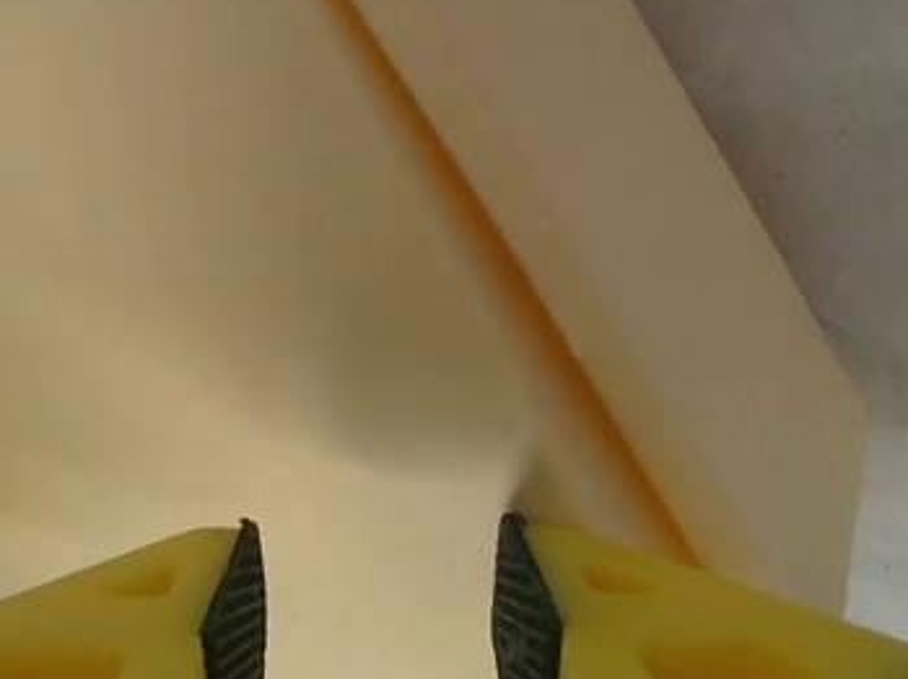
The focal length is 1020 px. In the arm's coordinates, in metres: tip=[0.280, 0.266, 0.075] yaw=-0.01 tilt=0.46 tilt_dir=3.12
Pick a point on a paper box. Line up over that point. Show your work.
Paper box: pixel (141, 167)
Where the gripper would land: (429, 497)
Offset right in the picture ~ -0.035 m
Offset up in the picture ~ 0.028 m
Picture right, in the arm's axes = (cos(yaw), sin(yaw)) = (cos(-0.01), sin(-0.01)) = (1.000, -0.010)
Picture up, in the arm's axes = (-sin(yaw), cos(yaw)) = (0.010, 1.000)
Move = offset right * picture right + offset up * picture up = -0.035 * (1.000, -0.010) + 0.028 * (0.010, 1.000) = (-0.035, 0.028) m
New position = tip + move = (0.280, 0.266) + (-0.035, 0.028) = (0.245, 0.294) m
Distance to move = sqrt((-0.035)**2 + 0.028**2) = 0.045 m
Lined up before the move (within 0.02 m)? 0.045 >= 0.02, so no
